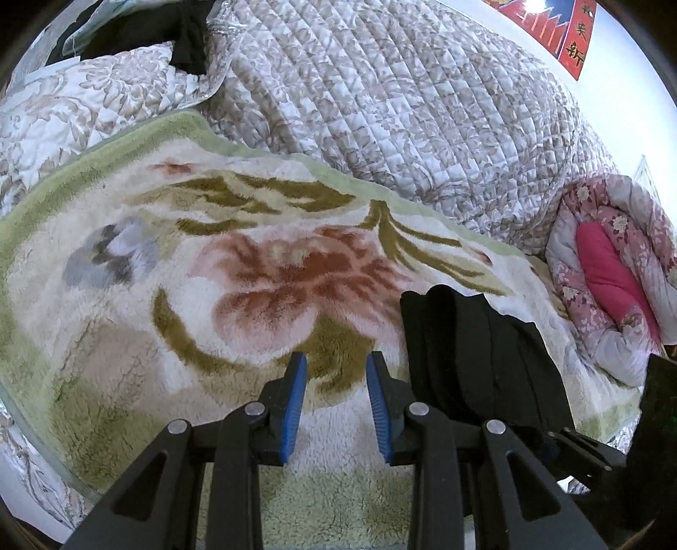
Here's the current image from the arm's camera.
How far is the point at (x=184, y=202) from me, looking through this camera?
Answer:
204mm
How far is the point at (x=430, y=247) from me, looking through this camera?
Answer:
357mm
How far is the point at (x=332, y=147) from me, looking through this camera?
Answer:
422mm
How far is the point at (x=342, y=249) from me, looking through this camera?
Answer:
269mm
